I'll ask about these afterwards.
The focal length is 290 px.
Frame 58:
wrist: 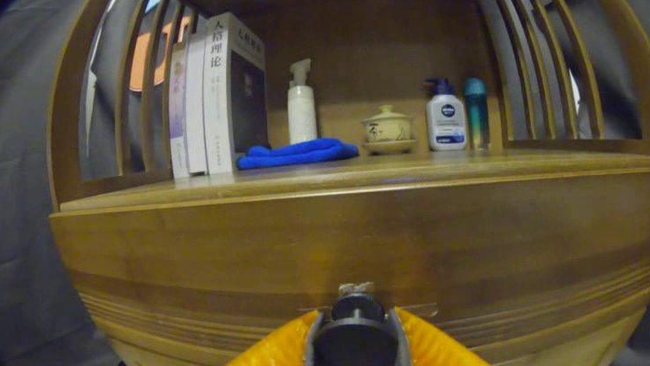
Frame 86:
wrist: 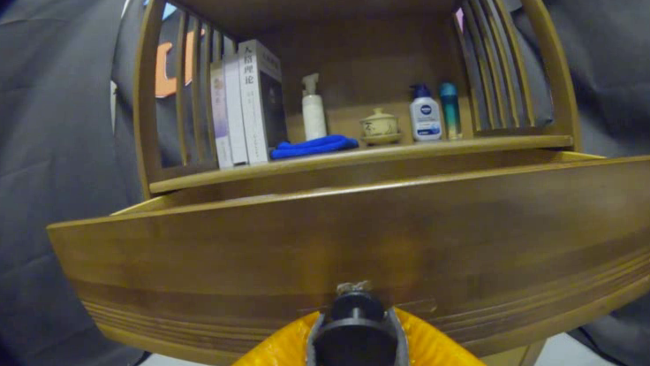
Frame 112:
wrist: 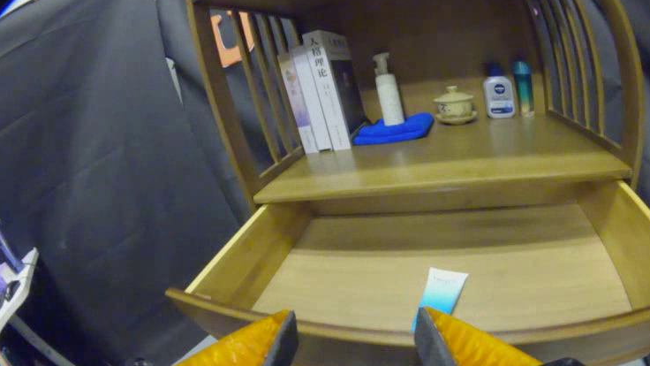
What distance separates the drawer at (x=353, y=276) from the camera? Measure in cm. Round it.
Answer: 36
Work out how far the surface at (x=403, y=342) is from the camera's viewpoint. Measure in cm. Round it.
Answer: 14
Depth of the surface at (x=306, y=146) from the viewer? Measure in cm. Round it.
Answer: 58
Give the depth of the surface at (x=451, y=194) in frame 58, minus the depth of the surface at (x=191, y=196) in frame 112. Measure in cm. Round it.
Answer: -102
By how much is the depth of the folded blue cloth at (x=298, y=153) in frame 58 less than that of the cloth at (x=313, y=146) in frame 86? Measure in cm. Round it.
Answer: 14
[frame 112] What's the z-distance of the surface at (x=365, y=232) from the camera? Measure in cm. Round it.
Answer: 45
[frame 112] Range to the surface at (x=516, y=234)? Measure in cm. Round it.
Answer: 33
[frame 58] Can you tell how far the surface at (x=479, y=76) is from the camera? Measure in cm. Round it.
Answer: 43
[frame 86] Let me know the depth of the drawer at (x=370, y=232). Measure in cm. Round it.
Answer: 13
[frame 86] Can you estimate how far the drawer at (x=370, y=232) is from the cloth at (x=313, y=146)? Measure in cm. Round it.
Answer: 39
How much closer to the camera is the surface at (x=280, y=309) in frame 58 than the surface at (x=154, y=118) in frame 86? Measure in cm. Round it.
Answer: 20
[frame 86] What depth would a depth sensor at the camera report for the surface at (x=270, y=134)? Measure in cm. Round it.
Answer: 53
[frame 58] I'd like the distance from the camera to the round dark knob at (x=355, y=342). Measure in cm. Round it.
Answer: 10
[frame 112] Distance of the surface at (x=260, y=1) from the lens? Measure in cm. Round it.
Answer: 41
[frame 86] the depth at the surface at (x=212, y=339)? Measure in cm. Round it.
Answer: 15
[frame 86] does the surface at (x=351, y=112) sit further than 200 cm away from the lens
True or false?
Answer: False
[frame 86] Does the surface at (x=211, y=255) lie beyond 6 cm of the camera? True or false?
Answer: True
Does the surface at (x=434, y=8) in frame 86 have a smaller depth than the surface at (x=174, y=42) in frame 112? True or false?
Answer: True
